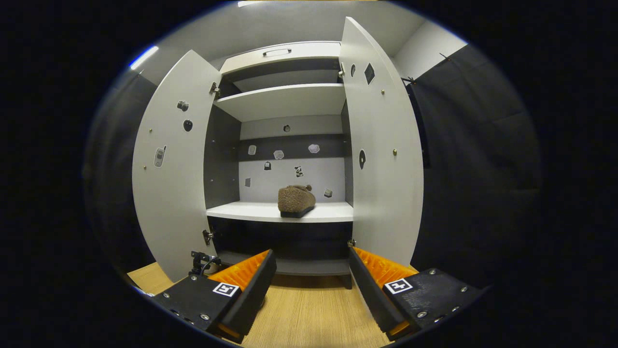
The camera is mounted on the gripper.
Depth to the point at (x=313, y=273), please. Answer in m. 0.395 m.
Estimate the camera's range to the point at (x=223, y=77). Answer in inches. 16.8 in.
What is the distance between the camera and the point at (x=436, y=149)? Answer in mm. 684 mm.
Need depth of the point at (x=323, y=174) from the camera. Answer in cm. 67.2 cm.
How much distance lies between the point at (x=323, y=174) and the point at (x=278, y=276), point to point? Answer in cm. 52.0 cm.
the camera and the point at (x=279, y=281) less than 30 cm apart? No.
